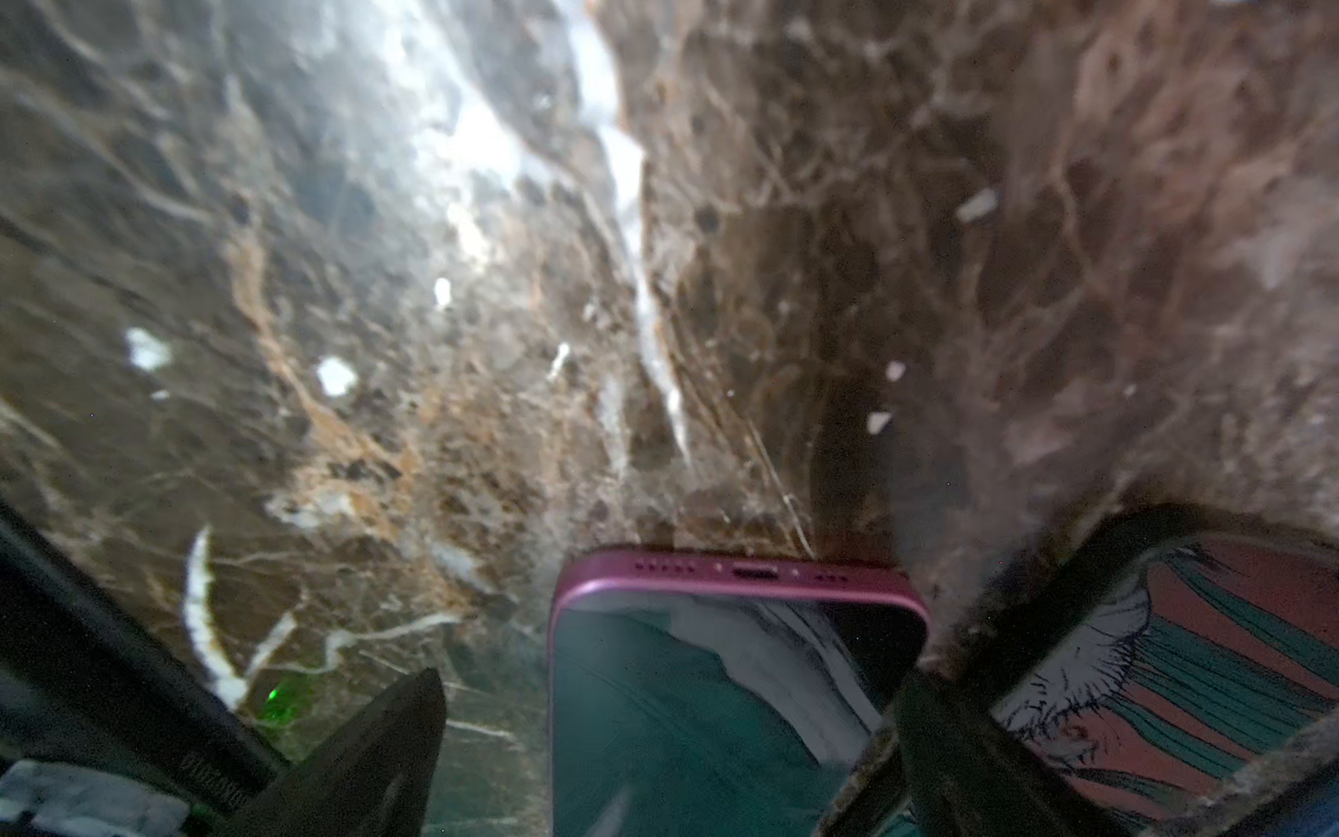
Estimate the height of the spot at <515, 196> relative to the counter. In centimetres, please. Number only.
0.0
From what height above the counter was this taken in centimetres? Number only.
6.3
